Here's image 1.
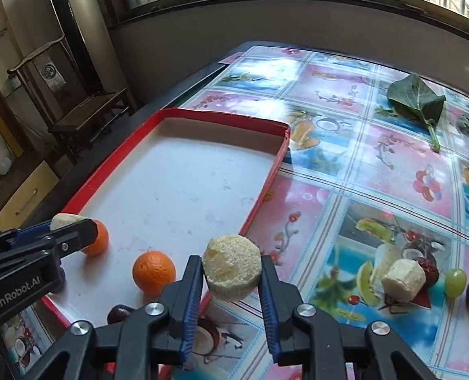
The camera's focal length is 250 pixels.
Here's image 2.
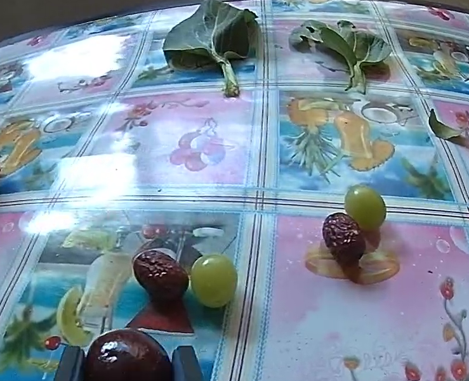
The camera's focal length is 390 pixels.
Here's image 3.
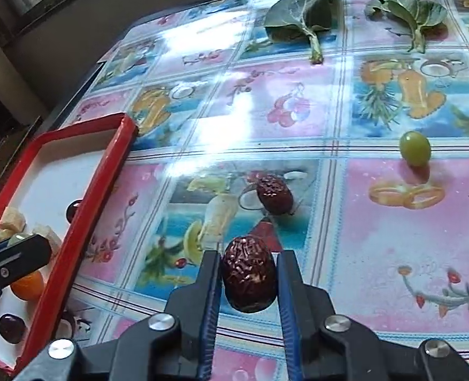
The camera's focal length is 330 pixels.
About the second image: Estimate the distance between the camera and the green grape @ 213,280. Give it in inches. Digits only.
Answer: 7.1
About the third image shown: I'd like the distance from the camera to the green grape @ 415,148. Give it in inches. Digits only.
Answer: 7.9
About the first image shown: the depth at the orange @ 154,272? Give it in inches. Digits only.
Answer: 6.8
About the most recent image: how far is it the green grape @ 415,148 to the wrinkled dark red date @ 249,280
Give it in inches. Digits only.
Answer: 6.3
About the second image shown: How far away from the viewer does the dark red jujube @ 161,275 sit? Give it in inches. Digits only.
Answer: 7.3
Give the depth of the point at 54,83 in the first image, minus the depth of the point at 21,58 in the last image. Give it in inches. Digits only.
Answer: -18.3
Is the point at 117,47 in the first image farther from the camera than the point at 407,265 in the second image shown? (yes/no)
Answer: yes
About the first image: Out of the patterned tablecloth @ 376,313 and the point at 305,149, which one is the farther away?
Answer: point at 305,149
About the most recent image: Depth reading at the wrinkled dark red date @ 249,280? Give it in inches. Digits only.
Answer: 4.3
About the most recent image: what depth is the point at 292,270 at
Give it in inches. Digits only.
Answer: 4.2
